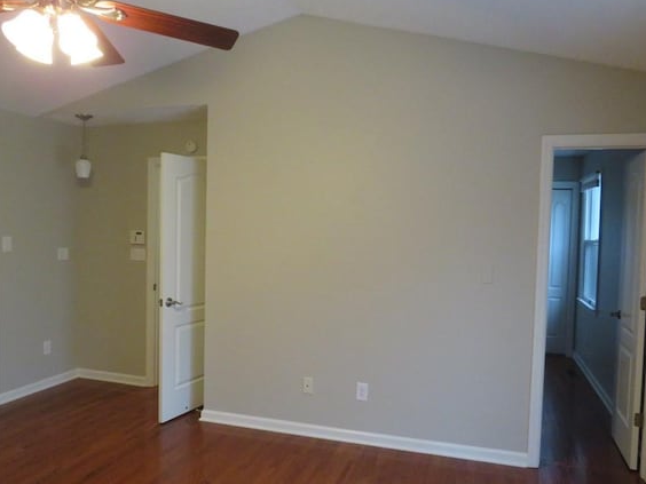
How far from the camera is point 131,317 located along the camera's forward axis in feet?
14.1

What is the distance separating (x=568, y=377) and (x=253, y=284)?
3508 millimetres

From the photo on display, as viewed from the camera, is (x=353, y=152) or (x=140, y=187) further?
(x=140, y=187)

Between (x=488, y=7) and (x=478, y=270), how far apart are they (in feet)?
4.97

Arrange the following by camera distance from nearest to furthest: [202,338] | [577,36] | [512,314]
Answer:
[577,36] → [512,314] → [202,338]

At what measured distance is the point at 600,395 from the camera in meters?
4.15

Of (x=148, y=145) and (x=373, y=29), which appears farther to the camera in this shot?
(x=148, y=145)

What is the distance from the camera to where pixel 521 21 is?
248 cm

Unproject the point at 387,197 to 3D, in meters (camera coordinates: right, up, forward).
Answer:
(0.43, 0.30, 3.14)

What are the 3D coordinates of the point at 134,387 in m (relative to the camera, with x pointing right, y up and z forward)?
(-1.71, -1.32, 4.26)

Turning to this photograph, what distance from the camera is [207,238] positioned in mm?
3546

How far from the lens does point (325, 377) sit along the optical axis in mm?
3297

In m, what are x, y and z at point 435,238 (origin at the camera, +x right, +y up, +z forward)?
(0.74, 0.02, 3.06)

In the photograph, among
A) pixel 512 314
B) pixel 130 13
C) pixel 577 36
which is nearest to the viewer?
pixel 130 13

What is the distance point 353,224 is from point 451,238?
25.9 inches

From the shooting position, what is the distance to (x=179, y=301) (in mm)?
3576

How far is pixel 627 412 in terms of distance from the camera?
2.97 meters

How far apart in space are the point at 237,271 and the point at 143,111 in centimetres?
151

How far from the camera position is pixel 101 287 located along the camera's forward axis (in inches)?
173

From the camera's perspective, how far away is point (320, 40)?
326 centimetres

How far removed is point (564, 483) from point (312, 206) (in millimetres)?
2319

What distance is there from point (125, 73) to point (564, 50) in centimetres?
302
